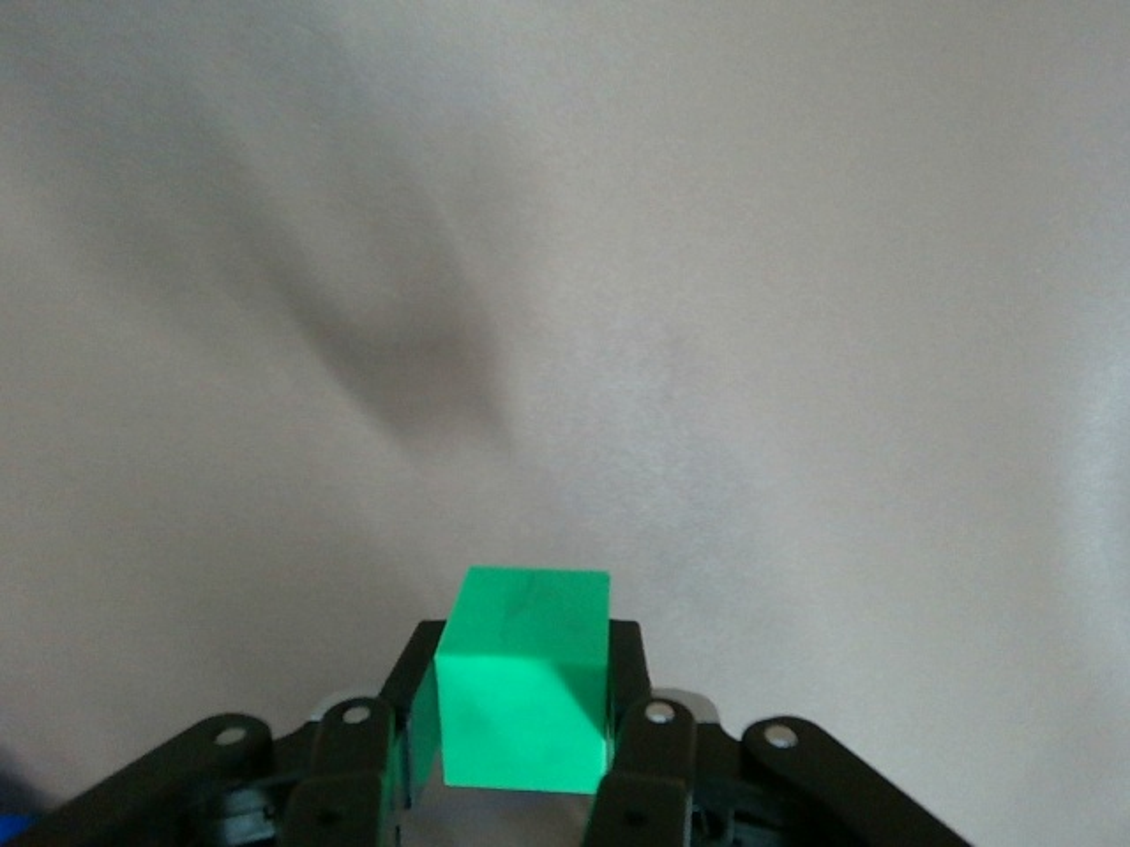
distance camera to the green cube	5.0 inches.
